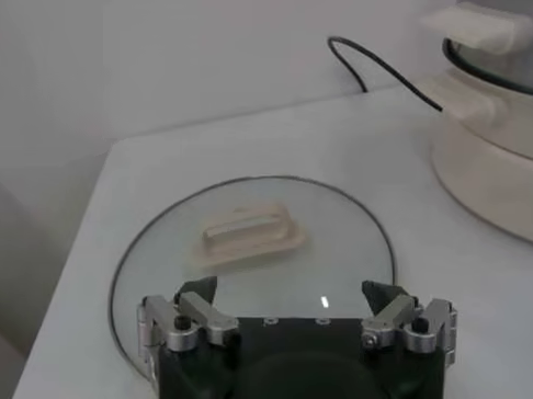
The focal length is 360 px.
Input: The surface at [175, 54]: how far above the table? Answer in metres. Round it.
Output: 0.12 m
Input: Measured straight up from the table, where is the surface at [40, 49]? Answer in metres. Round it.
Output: 0.16 m
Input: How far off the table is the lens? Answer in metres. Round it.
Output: 0.28 m
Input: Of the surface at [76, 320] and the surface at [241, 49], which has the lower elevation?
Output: the surface at [76, 320]
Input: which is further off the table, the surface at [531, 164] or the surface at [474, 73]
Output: the surface at [474, 73]
